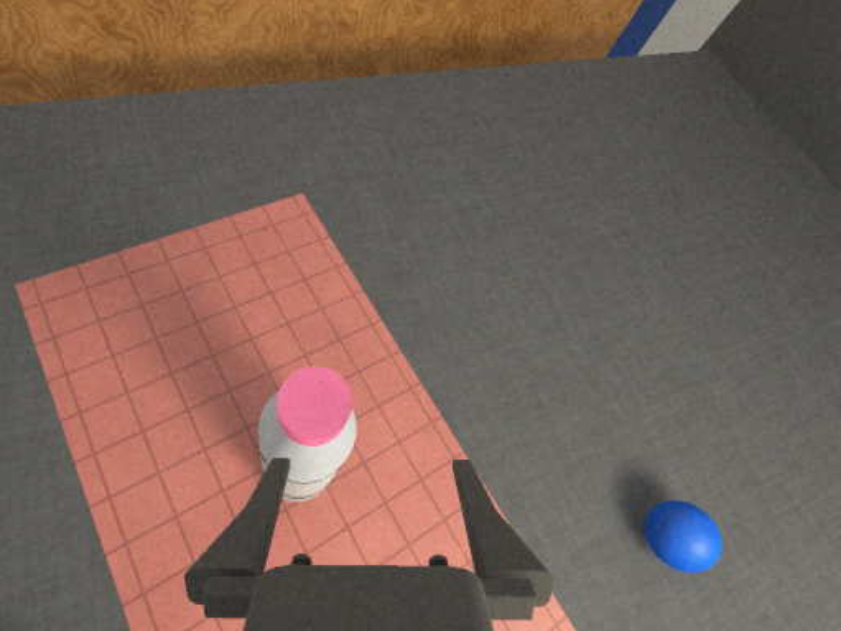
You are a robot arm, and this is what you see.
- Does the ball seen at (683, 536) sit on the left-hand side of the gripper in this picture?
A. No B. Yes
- A
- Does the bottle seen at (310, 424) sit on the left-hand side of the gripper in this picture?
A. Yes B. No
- A
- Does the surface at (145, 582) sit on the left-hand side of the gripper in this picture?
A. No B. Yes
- B
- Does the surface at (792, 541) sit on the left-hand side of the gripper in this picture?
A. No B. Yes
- A
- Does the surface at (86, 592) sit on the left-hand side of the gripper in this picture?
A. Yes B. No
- A
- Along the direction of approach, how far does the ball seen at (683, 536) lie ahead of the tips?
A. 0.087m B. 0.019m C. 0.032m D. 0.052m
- A
